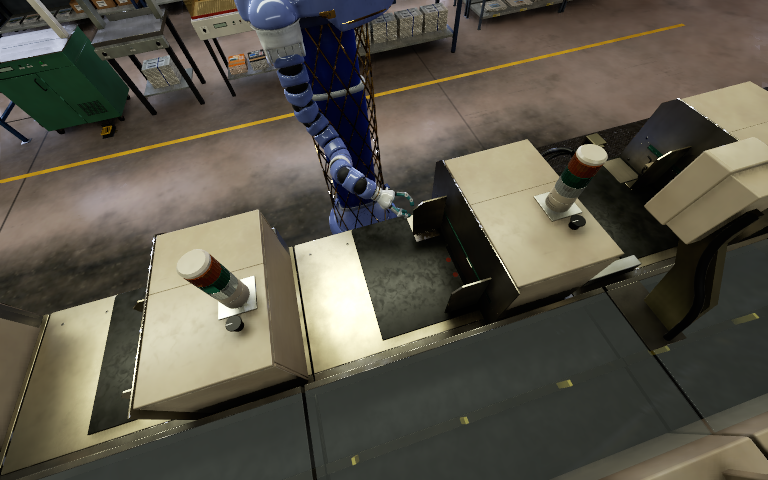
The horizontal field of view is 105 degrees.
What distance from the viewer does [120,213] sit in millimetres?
2825

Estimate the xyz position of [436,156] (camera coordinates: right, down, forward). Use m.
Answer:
(0.530, -0.843, 2.988)

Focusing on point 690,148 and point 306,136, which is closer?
point 690,148

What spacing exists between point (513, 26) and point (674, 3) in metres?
2.45

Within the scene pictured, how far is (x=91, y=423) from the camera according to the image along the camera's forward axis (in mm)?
1116

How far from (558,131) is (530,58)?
4.673 feet

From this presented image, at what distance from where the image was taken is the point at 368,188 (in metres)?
1.22

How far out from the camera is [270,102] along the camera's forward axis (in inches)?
143.07

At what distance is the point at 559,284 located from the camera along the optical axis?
104.8 cm

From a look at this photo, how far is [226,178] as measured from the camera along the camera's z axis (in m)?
2.99

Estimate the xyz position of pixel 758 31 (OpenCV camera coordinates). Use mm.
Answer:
(4876, -2715, 3854)

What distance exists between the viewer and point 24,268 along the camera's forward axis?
2556 mm

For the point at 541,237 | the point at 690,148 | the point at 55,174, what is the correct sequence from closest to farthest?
1. the point at 541,237
2. the point at 690,148
3. the point at 55,174

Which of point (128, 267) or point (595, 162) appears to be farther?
point (128, 267)

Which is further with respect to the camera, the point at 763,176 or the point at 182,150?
the point at 182,150

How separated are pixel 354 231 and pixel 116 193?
9.688 ft

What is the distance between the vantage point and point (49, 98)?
316.4 cm

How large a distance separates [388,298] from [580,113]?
10.736 feet

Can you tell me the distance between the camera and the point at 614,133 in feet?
9.85

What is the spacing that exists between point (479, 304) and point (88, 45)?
485.4cm

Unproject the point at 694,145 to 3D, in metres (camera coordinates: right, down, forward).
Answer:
(1.396, -0.425, 1.331)

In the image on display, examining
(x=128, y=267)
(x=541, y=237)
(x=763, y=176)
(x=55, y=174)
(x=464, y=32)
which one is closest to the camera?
(x=763, y=176)

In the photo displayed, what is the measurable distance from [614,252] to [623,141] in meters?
2.76
